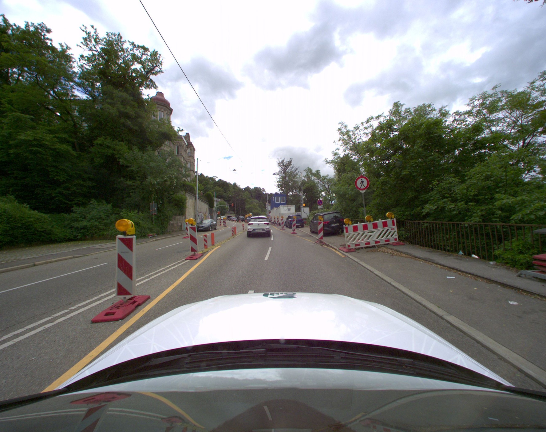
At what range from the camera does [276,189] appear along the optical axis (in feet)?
176

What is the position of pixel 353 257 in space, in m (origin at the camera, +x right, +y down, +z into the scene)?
(2.69, 1.45, 7.14)

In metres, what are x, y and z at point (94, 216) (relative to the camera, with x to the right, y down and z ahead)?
(-14.41, 0.16, 16.17)

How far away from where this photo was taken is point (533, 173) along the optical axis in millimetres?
3841

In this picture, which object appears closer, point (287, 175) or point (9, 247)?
point (9, 247)

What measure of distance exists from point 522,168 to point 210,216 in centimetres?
4077

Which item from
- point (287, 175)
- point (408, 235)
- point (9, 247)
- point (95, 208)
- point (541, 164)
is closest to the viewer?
point (541, 164)

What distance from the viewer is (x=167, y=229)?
20941mm

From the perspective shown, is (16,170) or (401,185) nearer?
(401,185)

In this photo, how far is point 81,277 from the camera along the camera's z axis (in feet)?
19.1

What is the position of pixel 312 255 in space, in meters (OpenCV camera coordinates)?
(1.35, 1.54, 7.78)

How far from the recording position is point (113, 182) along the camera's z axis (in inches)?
872

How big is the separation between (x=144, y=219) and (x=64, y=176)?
6594 mm

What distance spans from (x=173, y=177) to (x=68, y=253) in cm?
1107

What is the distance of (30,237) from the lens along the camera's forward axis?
42.9 ft

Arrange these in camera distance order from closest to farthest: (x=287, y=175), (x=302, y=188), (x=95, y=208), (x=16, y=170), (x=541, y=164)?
(x=541, y=164) → (x=95, y=208) → (x=16, y=170) → (x=302, y=188) → (x=287, y=175)

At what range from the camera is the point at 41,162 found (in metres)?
15.4

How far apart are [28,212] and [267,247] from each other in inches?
647

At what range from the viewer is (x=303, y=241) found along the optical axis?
12.1 m

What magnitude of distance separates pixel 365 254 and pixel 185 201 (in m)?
23.5

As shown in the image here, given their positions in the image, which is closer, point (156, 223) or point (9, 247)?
point (9, 247)

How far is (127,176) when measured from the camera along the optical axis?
2024 cm

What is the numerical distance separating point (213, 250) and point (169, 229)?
1441cm
